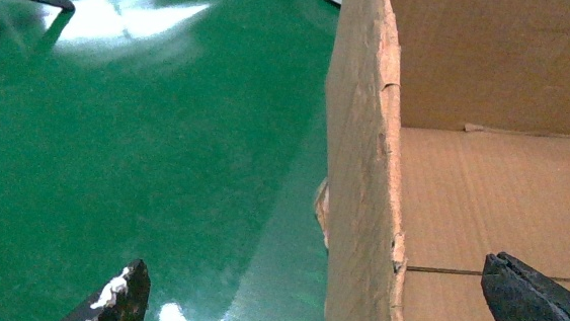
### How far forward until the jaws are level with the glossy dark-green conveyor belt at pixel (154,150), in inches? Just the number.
10

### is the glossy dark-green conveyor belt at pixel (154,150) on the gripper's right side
nope

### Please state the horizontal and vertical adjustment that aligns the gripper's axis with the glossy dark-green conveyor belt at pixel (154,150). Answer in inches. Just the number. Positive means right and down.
[-5, 4]

